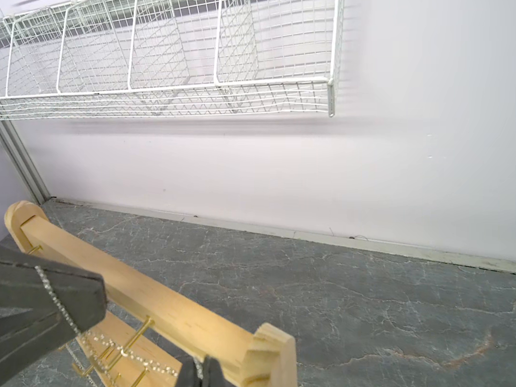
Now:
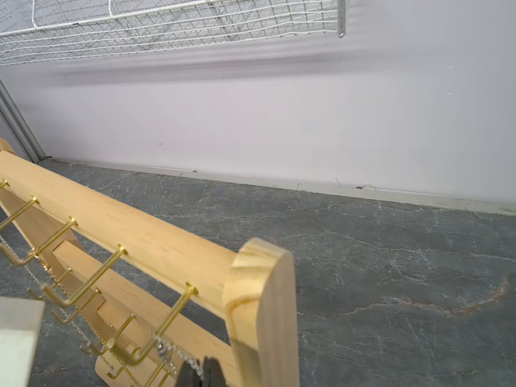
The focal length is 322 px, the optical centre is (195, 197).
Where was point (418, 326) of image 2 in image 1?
[410, 378]
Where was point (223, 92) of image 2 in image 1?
[224, 146]
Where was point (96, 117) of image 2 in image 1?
[103, 163]
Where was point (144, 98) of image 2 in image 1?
[150, 148]
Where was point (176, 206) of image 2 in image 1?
[178, 251]
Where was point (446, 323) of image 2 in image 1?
[435, 375]
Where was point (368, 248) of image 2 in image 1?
[361, 299]
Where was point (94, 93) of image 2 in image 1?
[103, 141]
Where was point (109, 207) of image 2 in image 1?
[138, 281]
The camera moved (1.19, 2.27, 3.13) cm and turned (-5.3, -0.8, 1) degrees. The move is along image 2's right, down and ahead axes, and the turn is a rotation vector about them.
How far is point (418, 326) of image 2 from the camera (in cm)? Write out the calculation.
Same point in image 1: (410, 378)
Lens distortion: small, but non-square pixels can throw off triangulation
Estimated depth ≈ 34.0 cm
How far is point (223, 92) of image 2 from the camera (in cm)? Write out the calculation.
Same point in image 1: (224, 146)
Lens distortion: small, but non-square pixels can throw off triangulation
Estimated depth ≈ 51.8 cm
